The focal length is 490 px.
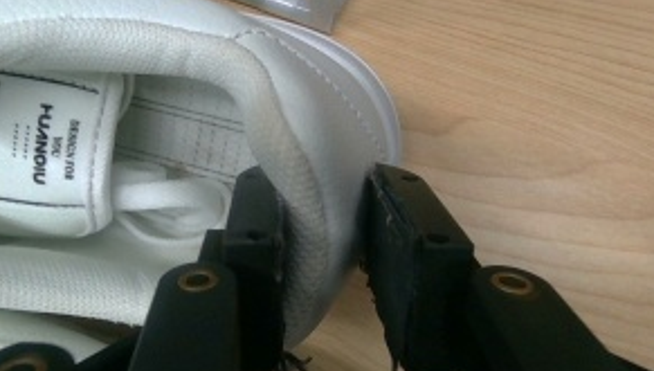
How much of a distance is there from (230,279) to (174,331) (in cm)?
1.3

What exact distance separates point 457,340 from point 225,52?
6.3cm

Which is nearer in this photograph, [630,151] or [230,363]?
[230,363]

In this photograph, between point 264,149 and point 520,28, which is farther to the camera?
point 520,28

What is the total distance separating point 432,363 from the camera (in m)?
0.082

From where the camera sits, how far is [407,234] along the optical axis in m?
0.082

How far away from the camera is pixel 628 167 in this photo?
20.4 cm

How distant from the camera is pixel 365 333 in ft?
0.598

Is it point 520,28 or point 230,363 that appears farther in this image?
point 520,28

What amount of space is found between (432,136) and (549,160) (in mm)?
46

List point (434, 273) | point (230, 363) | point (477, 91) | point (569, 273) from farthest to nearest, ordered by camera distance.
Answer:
1. point (477, 91)
2. point (569, 273)
3. point (434, 273)
4. point (230, 363)

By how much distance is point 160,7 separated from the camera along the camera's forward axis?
0.279 ft

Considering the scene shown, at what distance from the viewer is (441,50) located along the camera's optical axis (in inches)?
8.70

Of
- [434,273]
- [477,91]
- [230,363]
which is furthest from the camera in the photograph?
[477,91]

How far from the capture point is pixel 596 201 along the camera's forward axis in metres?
0.199

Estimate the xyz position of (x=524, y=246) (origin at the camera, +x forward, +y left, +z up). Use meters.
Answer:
(0.193, -0.074, -0.023)

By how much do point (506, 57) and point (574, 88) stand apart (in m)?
0.030

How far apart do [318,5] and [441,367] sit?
0.176 m

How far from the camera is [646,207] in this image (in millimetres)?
198

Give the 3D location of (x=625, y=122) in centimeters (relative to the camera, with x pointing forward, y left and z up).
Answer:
(21.0, -12.0, 2.6)

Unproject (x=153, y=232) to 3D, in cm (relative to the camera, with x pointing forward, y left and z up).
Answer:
(14.1, 5.2, -1.4)

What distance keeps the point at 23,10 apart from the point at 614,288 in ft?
0.665

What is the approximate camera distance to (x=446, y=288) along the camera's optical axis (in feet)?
0.259
